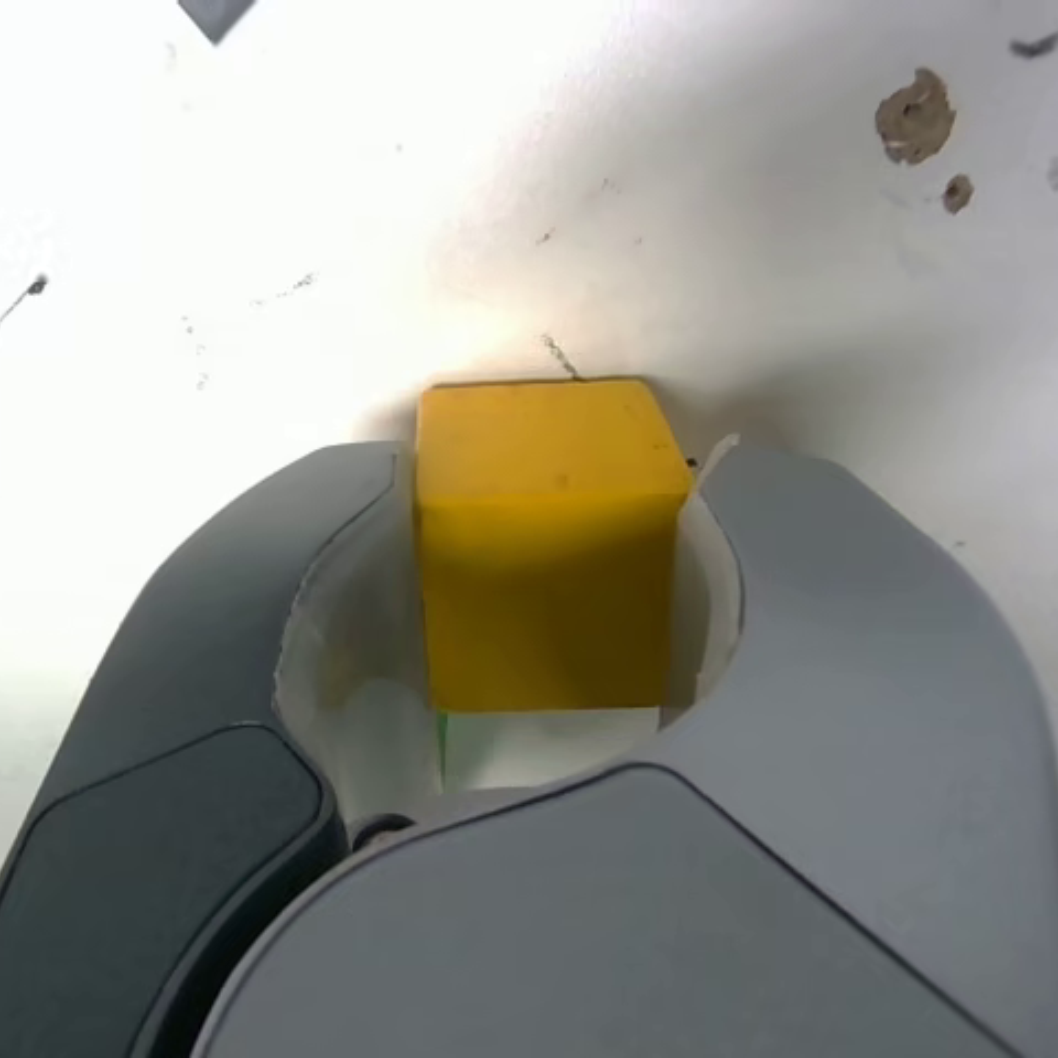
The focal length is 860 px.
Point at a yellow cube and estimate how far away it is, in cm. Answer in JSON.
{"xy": [552, 483], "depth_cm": 11.4}
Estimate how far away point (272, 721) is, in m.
0.08
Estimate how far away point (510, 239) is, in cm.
14.4
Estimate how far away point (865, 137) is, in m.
0.13
